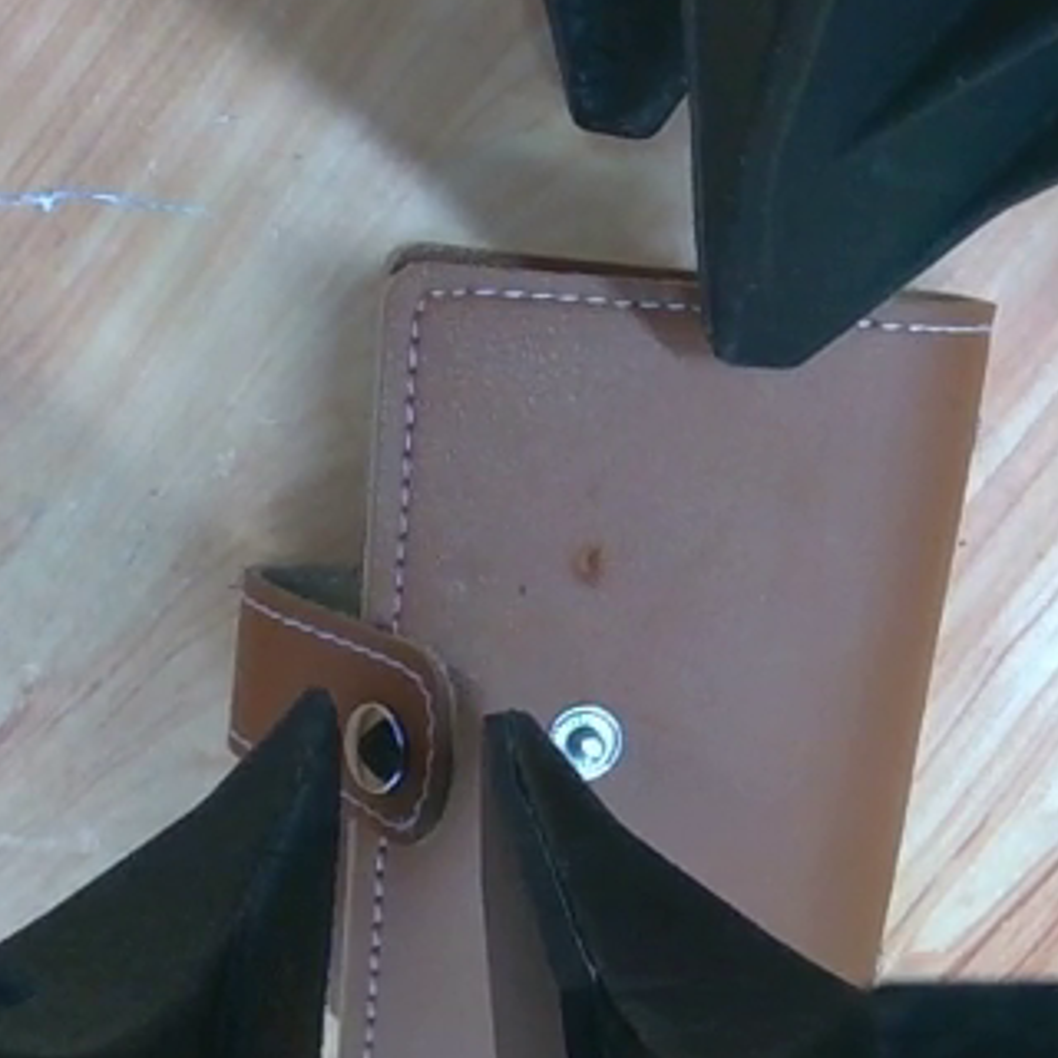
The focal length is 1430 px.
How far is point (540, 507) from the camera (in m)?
0.154
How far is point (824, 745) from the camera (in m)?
0.169
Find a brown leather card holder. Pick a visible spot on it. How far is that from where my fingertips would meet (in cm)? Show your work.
Where the fingertips would meet: at (408, 721), depth ≈ 14.9 cm
Brown leather card holder: at (656, 553), depth ≈ 15.8 cm
Forward = object depth - fingertip depth = 15.8 - 14.9 = 0.9 cm
Right of the fingertips ≈ 2.7 cm
Down from the fingertips ≈ -1.7 cm
Distance = sqrt(forward^2 + right^2 + down^2) = sqrt(0.9^2 + 2.7^2 + (-1.7)^2) = 3.3 cm
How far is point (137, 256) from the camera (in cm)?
17.0
